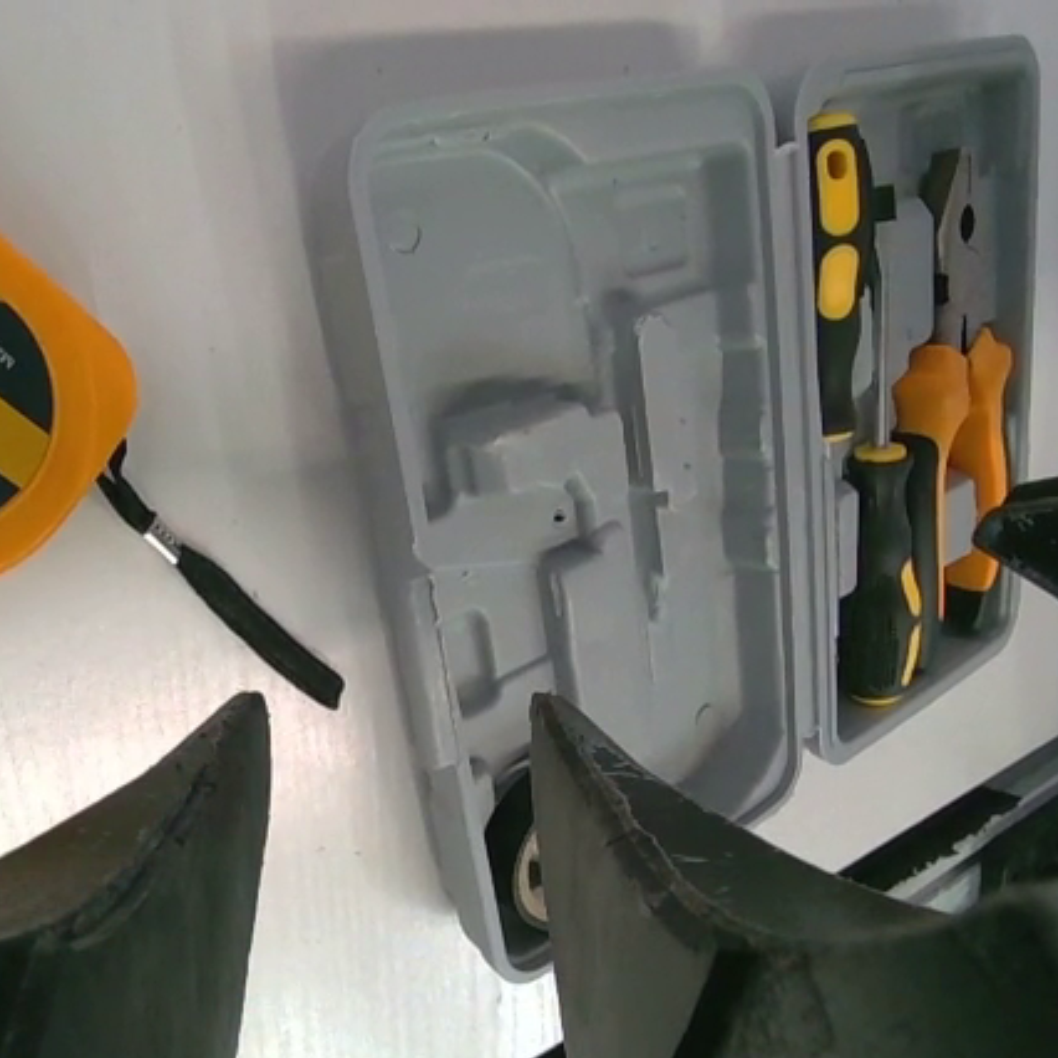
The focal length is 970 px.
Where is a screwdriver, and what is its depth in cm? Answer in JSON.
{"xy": [843, 185], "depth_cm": 24.3}
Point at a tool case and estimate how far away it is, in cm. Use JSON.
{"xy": [567, 291], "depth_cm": 22.8}
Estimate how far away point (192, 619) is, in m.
0.20
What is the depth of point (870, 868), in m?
0.38
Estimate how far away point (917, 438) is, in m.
0.30
